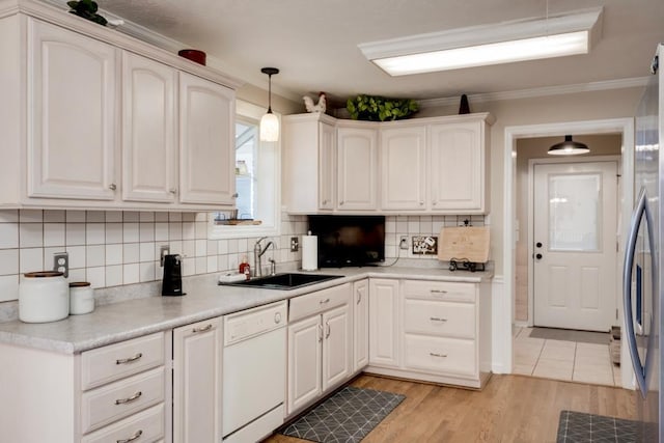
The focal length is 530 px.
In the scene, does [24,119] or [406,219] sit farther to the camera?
[406,219]

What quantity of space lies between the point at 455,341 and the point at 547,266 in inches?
108

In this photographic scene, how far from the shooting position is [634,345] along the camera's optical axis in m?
2.01

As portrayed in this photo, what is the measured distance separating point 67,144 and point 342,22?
60.3 inches

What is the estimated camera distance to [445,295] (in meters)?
4.10

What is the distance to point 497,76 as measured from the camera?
12.9 ft

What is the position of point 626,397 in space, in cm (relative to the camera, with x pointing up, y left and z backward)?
(-131, -218, -396)

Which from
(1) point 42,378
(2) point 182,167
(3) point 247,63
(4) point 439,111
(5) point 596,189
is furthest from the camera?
(5) point 596,189

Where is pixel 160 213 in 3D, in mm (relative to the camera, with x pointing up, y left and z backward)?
(48, 1002, -3119)

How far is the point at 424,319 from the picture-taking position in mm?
4168

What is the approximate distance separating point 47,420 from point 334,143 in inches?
120

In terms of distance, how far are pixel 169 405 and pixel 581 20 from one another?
107 inches

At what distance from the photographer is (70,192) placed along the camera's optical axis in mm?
2236

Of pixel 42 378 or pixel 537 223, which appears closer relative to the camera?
pixel 42 378

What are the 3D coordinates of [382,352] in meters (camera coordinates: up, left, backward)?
(-1.06, -0.41, -4.33)

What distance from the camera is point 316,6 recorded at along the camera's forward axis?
269cm

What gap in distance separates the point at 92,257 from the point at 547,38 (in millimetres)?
2595

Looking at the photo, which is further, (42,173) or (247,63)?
(247,63)

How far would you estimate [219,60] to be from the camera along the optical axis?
11.8 ft

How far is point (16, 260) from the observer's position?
2.37 meters

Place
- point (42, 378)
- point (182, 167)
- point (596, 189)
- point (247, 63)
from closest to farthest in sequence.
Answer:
point (42, 378) < point (182, 167) < point (247, 63) < point (596, 189)

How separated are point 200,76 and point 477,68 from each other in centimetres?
194

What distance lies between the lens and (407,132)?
454cm
